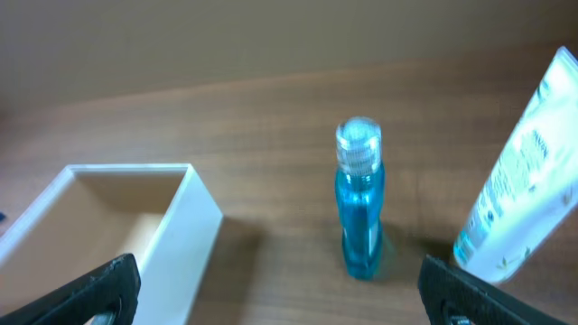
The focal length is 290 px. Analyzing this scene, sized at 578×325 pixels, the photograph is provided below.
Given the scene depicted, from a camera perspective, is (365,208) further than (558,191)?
Yes

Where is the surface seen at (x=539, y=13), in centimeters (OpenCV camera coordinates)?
(41.8, -24.5, 48.0)

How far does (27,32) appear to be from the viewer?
2.007 feet

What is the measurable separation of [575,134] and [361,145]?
0.109m

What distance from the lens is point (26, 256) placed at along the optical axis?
0.324m

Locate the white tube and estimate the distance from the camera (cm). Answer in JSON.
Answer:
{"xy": [518, 199], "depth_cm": 18.2}

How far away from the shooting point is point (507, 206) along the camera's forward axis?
0.193 m

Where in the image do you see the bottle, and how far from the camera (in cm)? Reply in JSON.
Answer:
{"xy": [358, 208], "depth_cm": 21.6}

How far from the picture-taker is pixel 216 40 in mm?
577

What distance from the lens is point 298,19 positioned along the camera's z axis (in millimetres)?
529

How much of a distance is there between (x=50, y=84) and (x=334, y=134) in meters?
0.715

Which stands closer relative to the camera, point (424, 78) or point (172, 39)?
point (424, 78)

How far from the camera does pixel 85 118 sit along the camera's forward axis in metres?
0.670

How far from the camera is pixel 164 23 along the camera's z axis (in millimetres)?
564

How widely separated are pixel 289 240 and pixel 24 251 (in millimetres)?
296

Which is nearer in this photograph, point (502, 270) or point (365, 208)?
point (365, 208)

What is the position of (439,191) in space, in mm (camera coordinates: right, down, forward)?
(188, 37, 358)

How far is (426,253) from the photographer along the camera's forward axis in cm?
30.9

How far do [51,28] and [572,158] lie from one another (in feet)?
2.698
